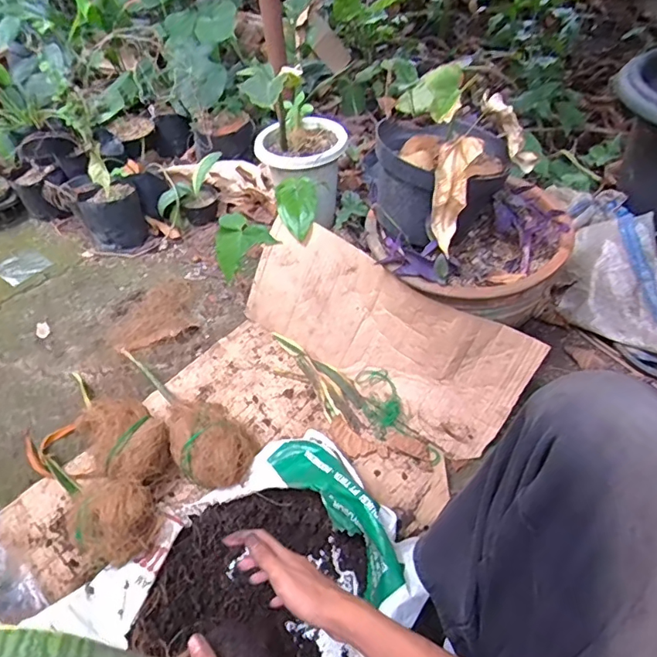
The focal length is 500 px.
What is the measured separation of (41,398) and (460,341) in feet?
2.477

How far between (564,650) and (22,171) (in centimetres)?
143.7

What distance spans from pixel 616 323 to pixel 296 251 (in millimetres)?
598

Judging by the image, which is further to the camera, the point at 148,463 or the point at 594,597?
the point at 148,463

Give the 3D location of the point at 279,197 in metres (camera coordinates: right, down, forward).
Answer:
(-0.090, -0.241, 0.916)

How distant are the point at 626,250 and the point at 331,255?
54.5 centimetres

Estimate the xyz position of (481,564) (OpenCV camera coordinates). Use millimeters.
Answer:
(138, 213, 449)

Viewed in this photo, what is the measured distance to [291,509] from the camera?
73.7 centimetres

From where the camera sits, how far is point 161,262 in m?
1.175

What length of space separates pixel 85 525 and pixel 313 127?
924 mm

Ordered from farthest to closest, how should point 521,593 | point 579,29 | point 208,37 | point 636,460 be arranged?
point 579,29
point 208,37
point 521,593
point 636,460

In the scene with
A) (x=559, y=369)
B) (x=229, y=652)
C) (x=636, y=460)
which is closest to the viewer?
(x=636, y=460)

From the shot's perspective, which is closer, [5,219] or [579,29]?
[5,219]

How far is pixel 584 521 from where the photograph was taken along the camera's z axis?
1.055 ft

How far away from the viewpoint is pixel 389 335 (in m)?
0.887

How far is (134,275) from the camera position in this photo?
1132mm

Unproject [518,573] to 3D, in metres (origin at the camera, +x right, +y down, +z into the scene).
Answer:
(0.142, 0.183, 0.374)

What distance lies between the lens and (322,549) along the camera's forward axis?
2.367ft

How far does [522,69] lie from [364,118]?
49.5 centimetres

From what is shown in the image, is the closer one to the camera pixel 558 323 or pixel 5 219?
pixel 558 323

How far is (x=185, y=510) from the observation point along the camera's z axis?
0.733 m

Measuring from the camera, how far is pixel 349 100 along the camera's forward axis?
1.680 m

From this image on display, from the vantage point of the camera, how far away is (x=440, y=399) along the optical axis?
2.815ft
